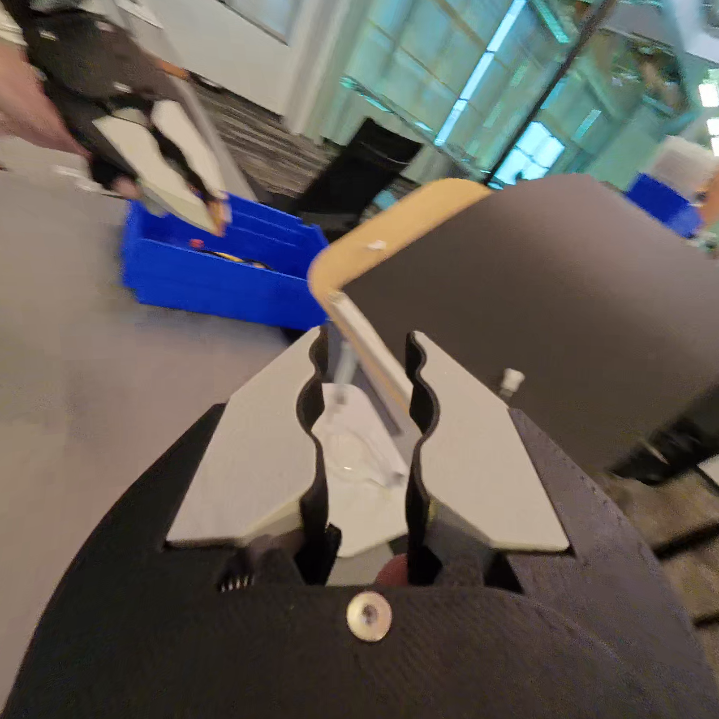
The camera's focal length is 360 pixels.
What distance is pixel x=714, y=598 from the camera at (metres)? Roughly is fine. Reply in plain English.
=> Around 2.0 metres.
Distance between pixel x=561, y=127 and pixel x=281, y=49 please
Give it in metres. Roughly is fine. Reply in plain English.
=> About 3.8 metres apart.
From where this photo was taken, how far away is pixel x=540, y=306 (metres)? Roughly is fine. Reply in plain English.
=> 0.4 metres from the camera.
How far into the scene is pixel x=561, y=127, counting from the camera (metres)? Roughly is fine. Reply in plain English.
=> About 5.0 metres from the camera.
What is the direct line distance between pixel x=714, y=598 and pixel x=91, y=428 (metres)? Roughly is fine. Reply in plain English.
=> Best guess: 3.1 metres.
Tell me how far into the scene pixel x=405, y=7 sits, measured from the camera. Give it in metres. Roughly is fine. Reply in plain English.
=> The camera is 4.6 metres from pixel x=405, y=7.
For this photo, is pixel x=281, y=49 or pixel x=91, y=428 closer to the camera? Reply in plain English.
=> Pixel x=91, y=428 is closer.
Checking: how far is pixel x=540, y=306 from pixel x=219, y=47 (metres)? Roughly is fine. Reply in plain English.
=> I get 5.3 metres.
